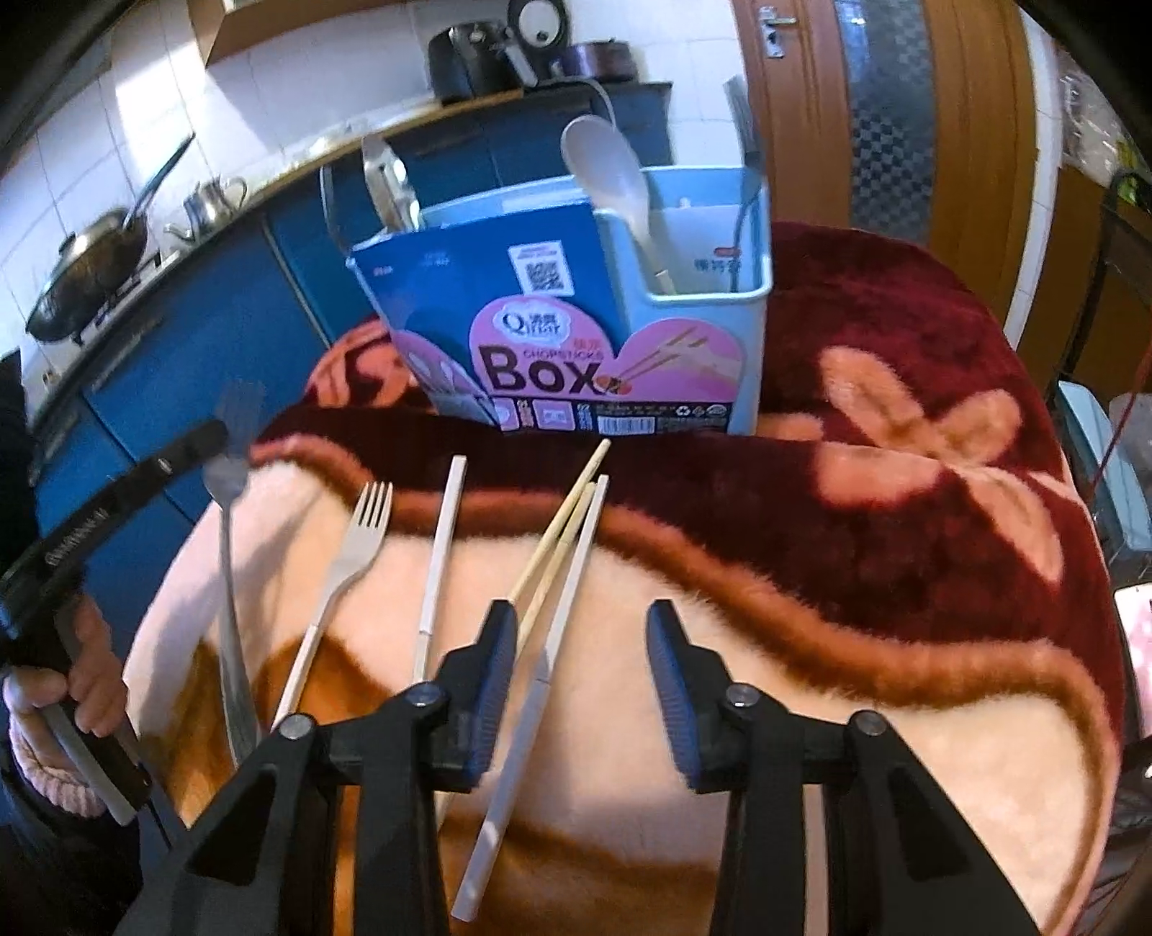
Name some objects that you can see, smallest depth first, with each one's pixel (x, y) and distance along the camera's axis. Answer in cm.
wooden chopstick: [489, 841]; 10.3 cm
white plastic spoon: [598, 156]; 14.6 cm
blue chopsticks box: [528, 306]; 15.5 cm
wooden chopstick: [546, 543]; 17.0 cm
wooden chopstick: [447, 516]; 18.6 cm
silver fork: [363, 539]; 19.8 cm

